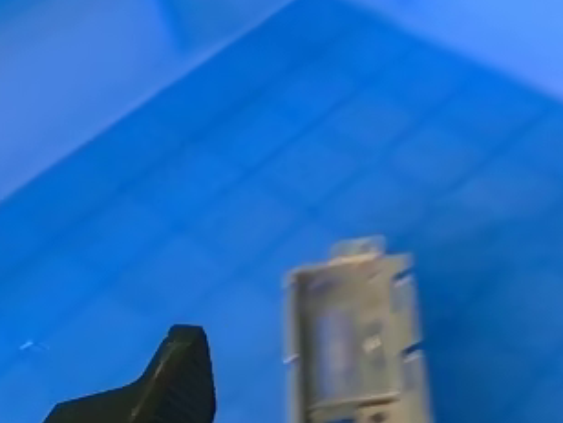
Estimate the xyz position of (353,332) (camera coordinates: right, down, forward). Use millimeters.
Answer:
(22, 36, 234)

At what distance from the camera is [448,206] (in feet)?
0.922

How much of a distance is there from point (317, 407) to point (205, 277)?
0.080m

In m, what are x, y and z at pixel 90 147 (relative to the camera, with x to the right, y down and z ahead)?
(-0.076, -0.025, 0.348)

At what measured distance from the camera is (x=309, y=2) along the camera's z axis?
388mm

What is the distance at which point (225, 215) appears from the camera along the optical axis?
304 mm

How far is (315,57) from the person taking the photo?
358 millimetres

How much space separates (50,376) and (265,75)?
157 mm

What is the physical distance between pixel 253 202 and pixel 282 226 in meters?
0.018

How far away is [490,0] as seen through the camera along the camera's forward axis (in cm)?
31.0

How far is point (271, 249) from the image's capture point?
286mm

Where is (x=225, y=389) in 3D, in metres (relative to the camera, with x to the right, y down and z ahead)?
(-0.017, 0.056, 0.251)

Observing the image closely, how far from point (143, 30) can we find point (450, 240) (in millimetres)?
159

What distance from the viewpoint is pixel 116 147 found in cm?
34.4

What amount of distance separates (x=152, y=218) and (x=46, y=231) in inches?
1.60

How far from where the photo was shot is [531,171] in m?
0.283

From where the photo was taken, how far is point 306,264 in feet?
0.912

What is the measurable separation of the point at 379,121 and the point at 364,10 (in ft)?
0.255
